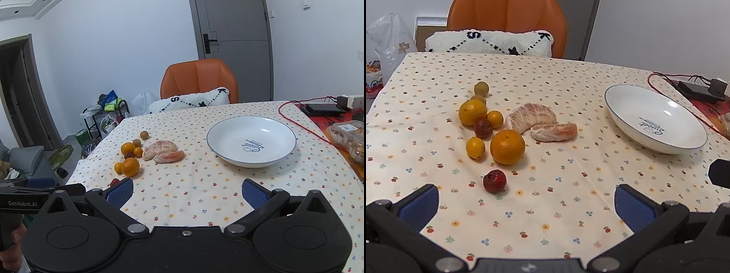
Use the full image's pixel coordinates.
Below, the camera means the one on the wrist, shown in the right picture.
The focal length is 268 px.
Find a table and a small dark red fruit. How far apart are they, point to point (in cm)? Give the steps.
Table: at (560, 228), depth: about 25.7 cm
Small dark red fruit: at (494, 180), depth: about 27.4 cm
Difference in the image plane: about 8.3 cm
Depth difference = 27.4 - 25.7 = 1.7 cm
Distance = sqrt(difference in the image plane^2 + depth difference^2) = sqrt(8.3^2 + 1.7^2) = 8.5 cm
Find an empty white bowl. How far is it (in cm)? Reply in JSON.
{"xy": [655, 118], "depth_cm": 48.9}
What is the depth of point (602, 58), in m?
1.98
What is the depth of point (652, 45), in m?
1.42
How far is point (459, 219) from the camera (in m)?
0.24
